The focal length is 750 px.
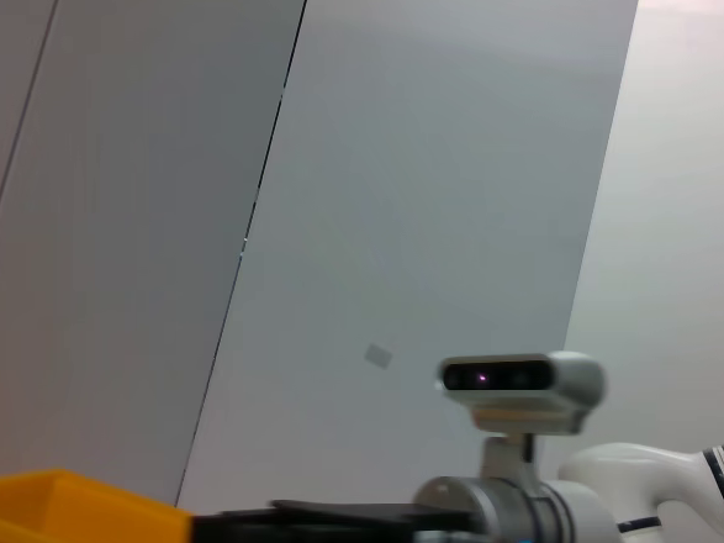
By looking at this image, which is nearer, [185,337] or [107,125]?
[107,125]

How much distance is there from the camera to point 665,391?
100.04 inches

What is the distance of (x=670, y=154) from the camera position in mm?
2604

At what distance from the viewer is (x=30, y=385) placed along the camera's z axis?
607 millimetres

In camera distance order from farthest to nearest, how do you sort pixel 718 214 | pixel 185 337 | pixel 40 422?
pixel 718 214, pixel 185 337, pixel 40 422

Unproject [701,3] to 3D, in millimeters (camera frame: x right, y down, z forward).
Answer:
(1201, -952, 2707)

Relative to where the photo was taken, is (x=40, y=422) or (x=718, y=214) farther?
(x=718, y=214)

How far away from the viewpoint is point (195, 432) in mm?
907

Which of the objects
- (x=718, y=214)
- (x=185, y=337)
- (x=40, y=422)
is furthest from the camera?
(x=718, y=214)

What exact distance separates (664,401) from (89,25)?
93.60 inches

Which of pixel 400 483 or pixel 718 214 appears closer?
pixel 400 483

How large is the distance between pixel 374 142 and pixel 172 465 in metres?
0.452

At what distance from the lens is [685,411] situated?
253.0cm

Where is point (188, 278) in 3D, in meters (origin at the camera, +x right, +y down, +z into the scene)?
(-0.190, 0.007, 0.820)

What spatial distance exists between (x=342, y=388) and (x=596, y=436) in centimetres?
192.5

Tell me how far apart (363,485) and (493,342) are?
221 mm

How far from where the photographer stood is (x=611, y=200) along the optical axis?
263.0cm

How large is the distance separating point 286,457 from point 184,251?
0.273m

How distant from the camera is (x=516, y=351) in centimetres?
85.1

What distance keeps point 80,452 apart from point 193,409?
0.206 meters

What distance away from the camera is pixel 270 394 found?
89.8 cm

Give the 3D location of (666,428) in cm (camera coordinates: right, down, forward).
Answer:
(101.4, 52.5, 253.7)

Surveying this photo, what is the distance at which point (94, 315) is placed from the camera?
672mm
